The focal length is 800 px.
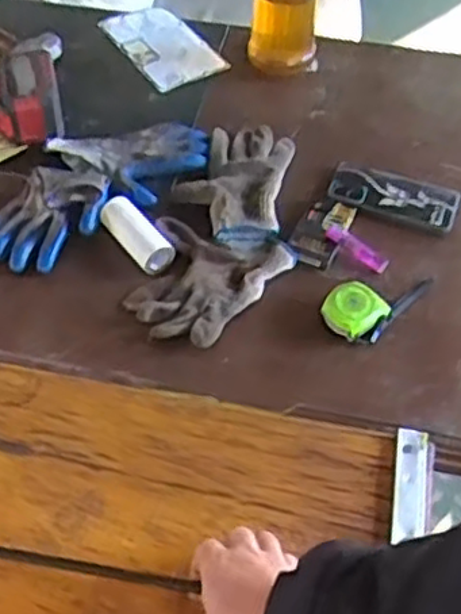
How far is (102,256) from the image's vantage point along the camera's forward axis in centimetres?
92.8

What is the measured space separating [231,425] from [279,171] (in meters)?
0.365

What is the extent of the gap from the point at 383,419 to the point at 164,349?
0.768 feet

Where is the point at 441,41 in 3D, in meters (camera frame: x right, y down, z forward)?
(0.668, -0.842, 2.542)

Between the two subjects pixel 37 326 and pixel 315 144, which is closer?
pixel 37 326

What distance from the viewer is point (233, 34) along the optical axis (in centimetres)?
119.2

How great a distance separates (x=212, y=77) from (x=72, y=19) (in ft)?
1.046

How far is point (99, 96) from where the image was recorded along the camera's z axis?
1260mm

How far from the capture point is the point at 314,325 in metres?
0.893

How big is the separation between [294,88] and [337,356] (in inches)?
18.60

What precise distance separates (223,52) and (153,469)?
2.233 ft

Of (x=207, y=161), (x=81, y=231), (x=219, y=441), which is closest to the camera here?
(x=219, y=441)

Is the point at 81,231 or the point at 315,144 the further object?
the point at 315,144

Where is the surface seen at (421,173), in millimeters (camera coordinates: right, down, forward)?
(245, -171, 1037)

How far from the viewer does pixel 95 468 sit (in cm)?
77.8

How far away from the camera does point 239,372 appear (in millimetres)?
837

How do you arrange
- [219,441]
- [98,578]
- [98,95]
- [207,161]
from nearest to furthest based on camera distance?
[98,578], [219,441], [207,161], [98,95]

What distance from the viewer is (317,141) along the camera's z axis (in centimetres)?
105.1

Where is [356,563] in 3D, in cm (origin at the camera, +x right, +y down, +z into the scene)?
(8.3, 16.9, 54.0)

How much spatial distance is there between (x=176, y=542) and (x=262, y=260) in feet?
1.084

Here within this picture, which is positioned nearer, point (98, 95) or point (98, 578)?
point (98, 578)

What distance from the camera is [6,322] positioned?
86.9cm

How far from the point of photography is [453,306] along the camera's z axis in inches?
35.67
